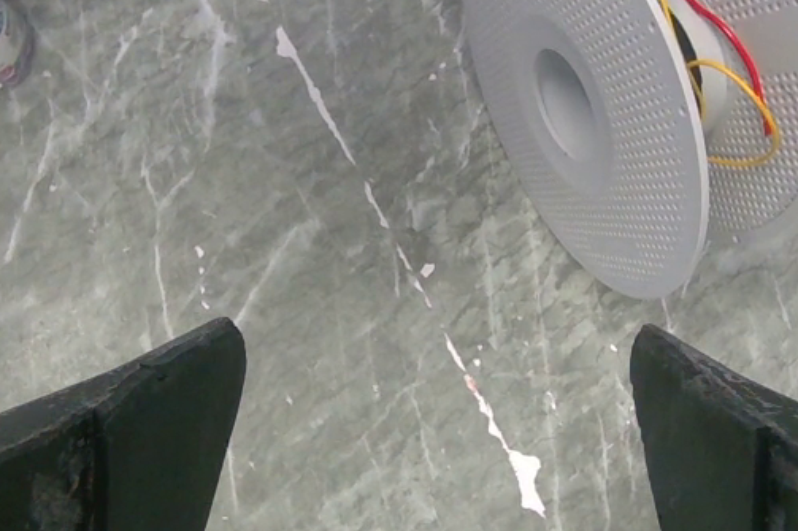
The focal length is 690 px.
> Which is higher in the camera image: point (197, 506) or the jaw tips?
The jaw tips
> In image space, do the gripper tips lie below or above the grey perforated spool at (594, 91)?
Below
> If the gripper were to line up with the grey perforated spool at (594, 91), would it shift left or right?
Right
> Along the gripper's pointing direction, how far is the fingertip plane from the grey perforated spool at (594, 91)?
Approx. 15.4 centimetres
